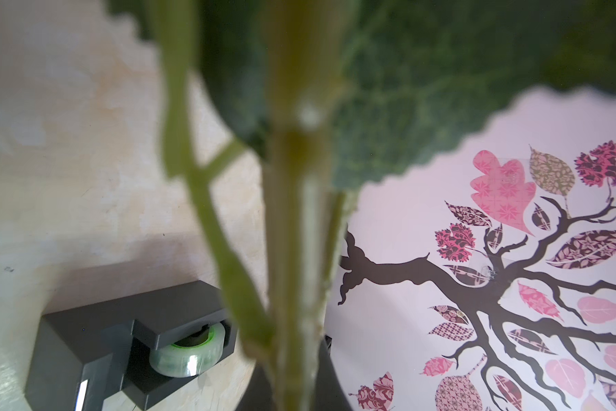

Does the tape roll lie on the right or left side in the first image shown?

Left.

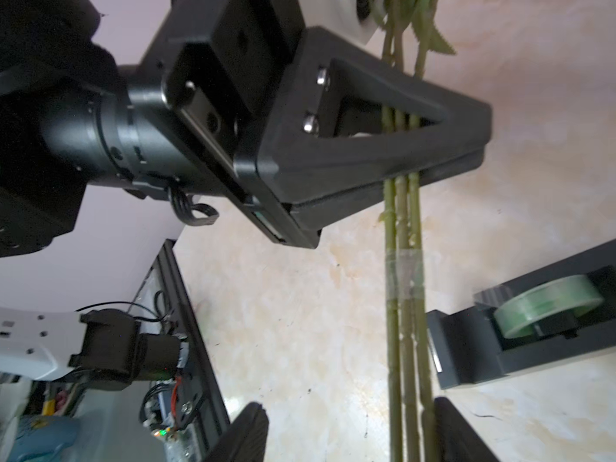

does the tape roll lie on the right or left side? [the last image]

Right.

